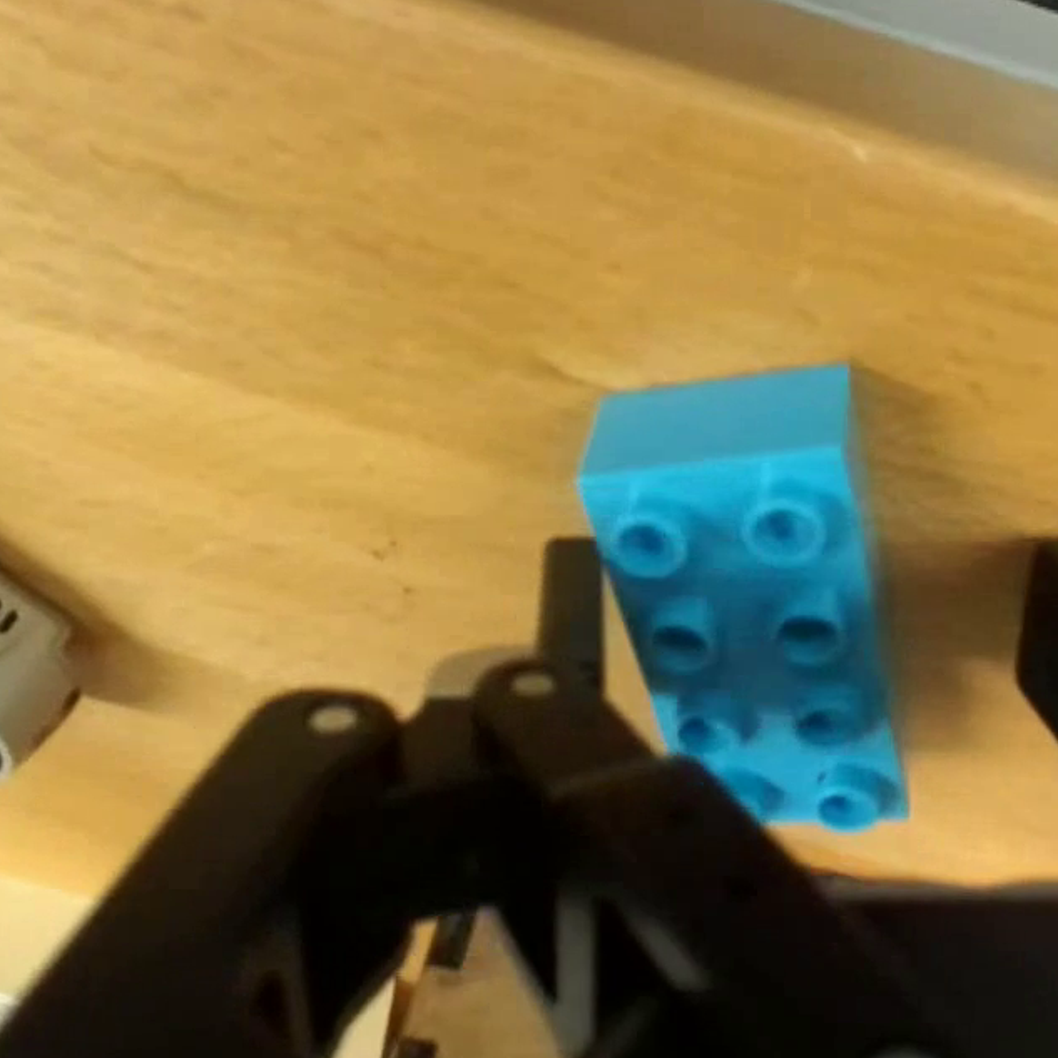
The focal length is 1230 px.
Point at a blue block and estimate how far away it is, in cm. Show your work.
Position in the image: (747, 597)
Endpoints: (627, 628), (879, 592)
Span in pixels = sqrt((879 - 627)**2 + (628 - 592)**2) = 255 px
Actual span ~ 3.2 cm
Depth = focal length * actual span / span in pixels = 1230 * 3.2 / 255 = 15.4 cm
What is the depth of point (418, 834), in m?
0.114
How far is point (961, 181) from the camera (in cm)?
14.1
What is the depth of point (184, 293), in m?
0.168
